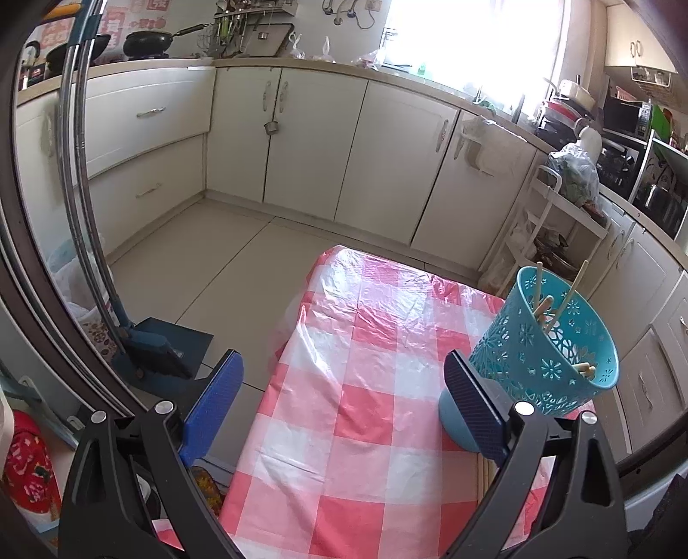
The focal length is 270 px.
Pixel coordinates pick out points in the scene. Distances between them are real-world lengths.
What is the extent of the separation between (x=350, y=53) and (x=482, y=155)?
88.0 cm

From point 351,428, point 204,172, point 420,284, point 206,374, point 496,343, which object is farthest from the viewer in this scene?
point 204,172

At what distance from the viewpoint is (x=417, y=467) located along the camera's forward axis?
0.19m

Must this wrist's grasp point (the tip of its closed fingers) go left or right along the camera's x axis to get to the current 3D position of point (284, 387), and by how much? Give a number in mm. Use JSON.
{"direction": "left", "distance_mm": 53}

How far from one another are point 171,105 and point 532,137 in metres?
1.44

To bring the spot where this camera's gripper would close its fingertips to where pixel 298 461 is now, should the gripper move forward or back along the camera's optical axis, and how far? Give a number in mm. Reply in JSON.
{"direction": "forward", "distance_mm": 45}

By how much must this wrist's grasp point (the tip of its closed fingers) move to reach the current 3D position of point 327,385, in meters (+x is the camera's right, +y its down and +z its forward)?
(-0.013, 0.066, 0.106)

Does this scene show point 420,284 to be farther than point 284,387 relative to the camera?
Yes

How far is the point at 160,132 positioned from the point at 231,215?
0.56m

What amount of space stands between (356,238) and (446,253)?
1.421 feet

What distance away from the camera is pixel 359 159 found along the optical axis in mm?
1006

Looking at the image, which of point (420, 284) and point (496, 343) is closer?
point (496, 343)

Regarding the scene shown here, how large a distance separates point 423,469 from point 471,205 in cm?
105.1

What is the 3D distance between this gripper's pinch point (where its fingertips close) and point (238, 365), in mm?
52

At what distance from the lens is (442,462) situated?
0.634 ft

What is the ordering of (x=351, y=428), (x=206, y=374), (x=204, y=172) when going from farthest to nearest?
(x=204, y=172) > (x=206, y=374) > (x=351, y=428)

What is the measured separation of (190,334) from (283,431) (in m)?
0.63

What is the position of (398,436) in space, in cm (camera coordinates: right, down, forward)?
(5.2, 14.6, 21.0)

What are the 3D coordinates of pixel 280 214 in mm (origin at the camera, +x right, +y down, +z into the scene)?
(-302, -318, 1255)

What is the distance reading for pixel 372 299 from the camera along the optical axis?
1.127 ft

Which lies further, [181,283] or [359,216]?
[359,216]

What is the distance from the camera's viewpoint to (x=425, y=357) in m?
0.29

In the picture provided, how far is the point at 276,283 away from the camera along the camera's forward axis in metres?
0.94

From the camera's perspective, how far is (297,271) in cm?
101.3

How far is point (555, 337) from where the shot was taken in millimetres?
203

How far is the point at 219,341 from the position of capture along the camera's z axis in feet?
2.32

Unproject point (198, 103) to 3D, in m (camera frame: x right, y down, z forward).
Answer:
(-0.631, -0.771, 0.843)
